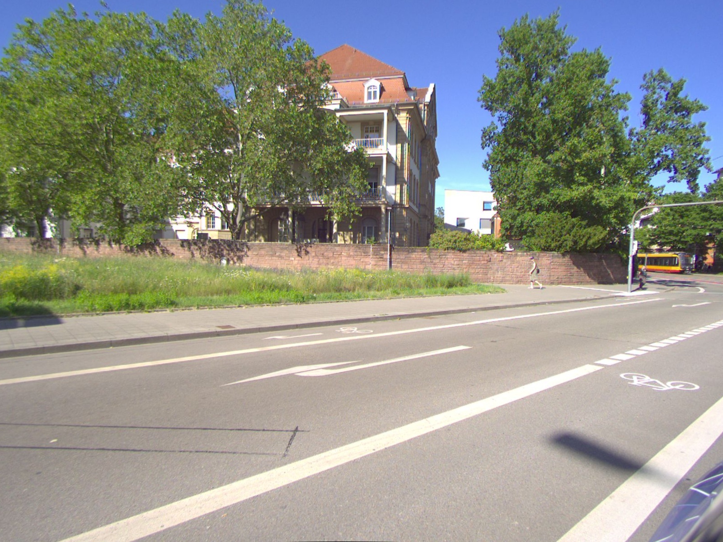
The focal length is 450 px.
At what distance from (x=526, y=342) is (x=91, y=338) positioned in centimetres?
821

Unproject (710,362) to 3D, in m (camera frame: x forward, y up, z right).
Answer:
(7.46, -1.41, 5.61)

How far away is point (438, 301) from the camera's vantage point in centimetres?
1640

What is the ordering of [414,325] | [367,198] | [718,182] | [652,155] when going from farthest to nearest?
[718,182], [367,198], [652,155], [414,325]

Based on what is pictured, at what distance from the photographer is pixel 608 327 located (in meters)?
11.6

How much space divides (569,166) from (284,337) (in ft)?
101

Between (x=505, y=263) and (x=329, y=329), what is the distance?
23364mm

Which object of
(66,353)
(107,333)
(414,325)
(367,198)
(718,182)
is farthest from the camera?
(718,182)

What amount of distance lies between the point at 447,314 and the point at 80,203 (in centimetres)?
2881

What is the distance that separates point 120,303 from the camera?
35.2ft

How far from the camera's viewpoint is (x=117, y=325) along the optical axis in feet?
29.6

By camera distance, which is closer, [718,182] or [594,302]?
[594,302]

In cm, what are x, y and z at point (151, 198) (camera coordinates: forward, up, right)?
(3044, 481, -1455)

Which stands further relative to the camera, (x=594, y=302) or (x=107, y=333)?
(x=594, y=302)

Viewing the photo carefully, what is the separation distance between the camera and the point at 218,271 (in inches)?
731

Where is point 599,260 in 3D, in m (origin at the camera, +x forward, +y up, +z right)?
(34.76, 0.77, 18.05)

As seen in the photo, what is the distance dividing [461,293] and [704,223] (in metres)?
79.0

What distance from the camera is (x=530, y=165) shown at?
33.0 metres

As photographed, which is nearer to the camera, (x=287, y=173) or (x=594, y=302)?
(x=594, y=302)

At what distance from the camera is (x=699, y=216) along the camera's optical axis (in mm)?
77974

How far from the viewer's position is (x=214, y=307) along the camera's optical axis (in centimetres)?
1213

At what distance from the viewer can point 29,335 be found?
307 inches

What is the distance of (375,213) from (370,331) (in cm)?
3327
